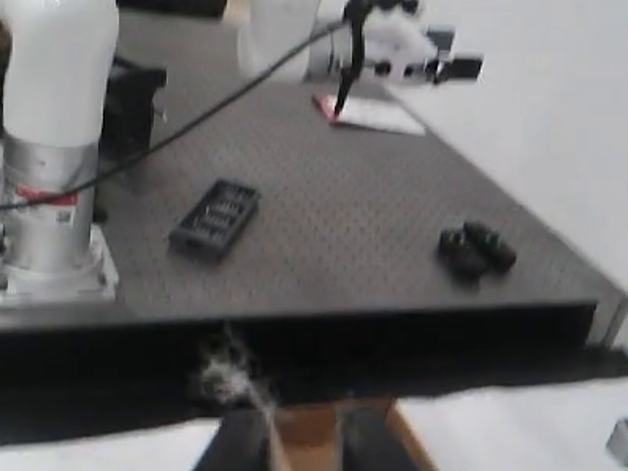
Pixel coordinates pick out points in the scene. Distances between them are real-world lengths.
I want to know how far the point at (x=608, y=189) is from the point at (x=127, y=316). Approximately 0.725 metres.
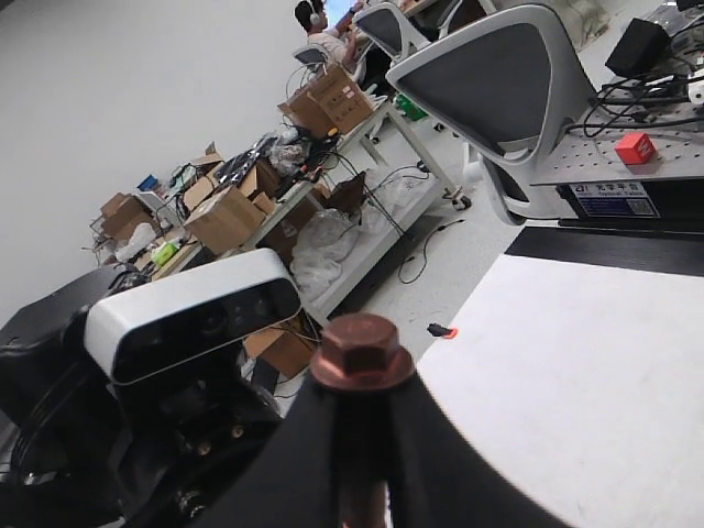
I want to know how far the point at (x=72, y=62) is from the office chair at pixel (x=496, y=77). Approximately 3.546 metres.
